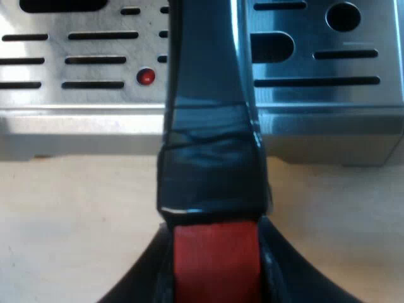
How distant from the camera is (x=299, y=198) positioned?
0.252m

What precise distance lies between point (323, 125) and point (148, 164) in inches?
4.76

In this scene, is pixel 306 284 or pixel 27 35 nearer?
pixel 306 284

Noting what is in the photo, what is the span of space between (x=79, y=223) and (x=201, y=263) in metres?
0.197

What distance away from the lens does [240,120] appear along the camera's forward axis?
0.300ft

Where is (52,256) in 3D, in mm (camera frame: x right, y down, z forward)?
(-103, 66, 258)

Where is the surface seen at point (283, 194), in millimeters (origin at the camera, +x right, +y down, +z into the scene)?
(50, 23, 254)

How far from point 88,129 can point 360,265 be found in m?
0.183

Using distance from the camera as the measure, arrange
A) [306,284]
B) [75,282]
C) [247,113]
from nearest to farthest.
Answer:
[306,284] → [247,113] → [75,282]

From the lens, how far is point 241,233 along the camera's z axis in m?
0.087

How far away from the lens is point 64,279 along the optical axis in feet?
0.834

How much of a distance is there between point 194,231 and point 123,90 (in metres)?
0.150

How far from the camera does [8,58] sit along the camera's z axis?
0.758 ft

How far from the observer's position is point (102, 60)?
0.740ft

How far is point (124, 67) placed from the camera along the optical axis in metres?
0.223

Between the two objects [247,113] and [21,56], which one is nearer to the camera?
[247,113]

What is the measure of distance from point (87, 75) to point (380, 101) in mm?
162

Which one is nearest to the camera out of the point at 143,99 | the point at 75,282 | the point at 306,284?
the point at 306,284

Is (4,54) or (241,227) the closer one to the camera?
(241,227)

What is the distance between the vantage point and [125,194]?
264mm

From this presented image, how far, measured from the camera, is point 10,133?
22.6 cm

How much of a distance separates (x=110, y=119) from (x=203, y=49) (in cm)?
13.5

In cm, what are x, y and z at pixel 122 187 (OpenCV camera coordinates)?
(-5.8, 2.0, 26.5)
